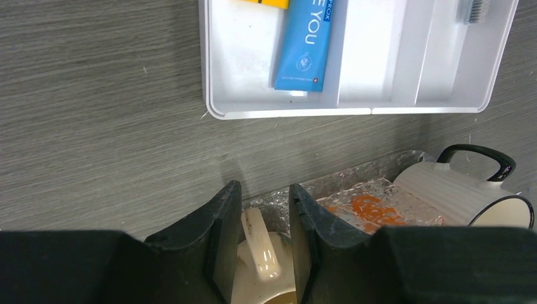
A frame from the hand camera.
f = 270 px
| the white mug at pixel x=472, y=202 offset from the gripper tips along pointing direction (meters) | 0.033 |
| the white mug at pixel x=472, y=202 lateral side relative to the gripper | right |
